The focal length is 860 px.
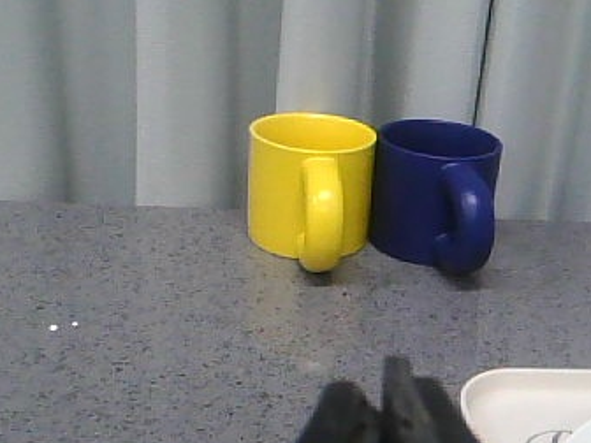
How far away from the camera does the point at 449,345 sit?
0.50 meters

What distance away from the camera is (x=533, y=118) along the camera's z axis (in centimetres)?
65.3

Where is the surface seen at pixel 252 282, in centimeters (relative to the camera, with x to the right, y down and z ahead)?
(-2.8, 4.0, 56.8)

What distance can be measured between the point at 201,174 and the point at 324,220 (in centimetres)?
17.1

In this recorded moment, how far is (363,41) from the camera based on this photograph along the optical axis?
25.39 inches

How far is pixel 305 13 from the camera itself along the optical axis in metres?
0.63

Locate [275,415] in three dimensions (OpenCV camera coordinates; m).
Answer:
(-0.010, 0.098, 0.434)

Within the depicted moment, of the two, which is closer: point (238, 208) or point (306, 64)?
point (306, 64)

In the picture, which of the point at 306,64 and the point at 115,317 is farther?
the point at 306,64

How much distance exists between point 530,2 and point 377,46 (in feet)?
0.39

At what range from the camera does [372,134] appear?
0.61 m

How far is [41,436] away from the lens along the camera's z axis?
41.6 cm

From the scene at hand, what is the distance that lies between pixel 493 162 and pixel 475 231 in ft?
0.20

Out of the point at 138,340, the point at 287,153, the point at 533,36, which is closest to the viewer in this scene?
the point at 138,340

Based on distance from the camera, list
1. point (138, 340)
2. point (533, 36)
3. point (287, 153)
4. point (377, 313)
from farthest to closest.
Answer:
point (533, 36)
point (287, 153)
point (377, 313)
point (138, 340)

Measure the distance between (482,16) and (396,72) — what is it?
3.02 inches

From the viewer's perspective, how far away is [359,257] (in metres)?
0.61

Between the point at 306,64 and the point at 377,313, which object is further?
the point at 306,64

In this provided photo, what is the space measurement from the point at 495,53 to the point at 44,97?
0.33m

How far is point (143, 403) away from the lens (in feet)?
1.45

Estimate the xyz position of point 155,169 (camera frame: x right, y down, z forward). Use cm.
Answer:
(-10.6, -3.9, 67.2)

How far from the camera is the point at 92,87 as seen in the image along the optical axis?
684 mm

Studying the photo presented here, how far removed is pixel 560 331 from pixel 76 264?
31.4 centimetres
